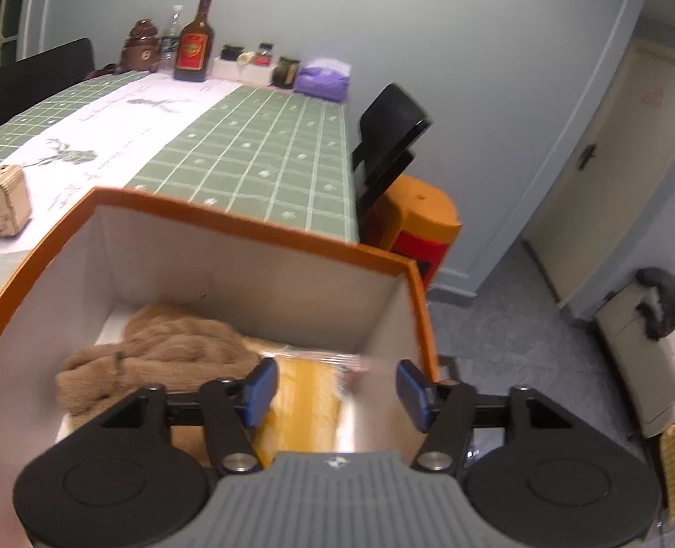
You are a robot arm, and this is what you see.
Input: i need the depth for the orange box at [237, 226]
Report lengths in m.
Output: 0.188 metres
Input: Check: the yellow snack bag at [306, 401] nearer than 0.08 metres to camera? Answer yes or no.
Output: no
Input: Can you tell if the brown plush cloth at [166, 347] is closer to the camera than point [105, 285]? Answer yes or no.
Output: yes
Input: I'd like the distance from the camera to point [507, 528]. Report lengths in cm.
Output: 3.4 centimetres
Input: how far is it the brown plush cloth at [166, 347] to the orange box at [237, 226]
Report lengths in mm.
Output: 83 millimetres
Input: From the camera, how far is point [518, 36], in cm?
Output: 76.0 centimetres
